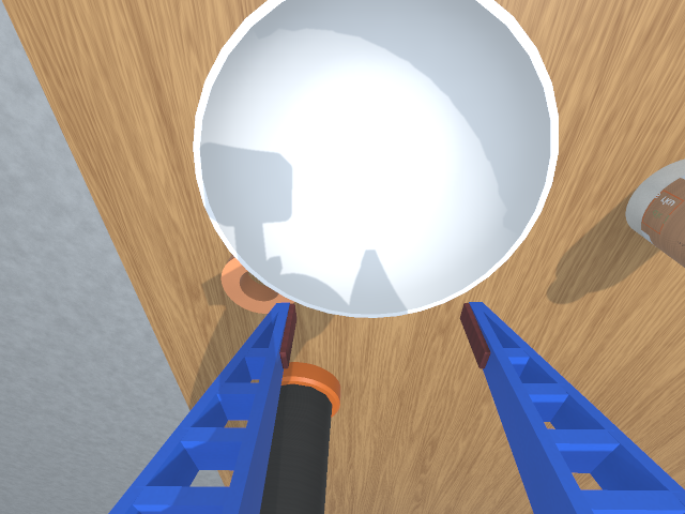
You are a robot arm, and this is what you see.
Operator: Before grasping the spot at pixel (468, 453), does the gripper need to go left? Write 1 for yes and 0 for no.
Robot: 0
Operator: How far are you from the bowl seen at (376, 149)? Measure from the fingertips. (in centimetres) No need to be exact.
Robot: 12 centimetres.
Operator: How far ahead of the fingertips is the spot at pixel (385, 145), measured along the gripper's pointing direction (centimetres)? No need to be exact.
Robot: 12 centimetres.
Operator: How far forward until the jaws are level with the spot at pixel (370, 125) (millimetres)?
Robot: 122 millimetres.
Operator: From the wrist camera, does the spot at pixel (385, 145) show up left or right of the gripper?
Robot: Right.
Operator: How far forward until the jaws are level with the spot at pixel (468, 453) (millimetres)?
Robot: 117 millimetres.
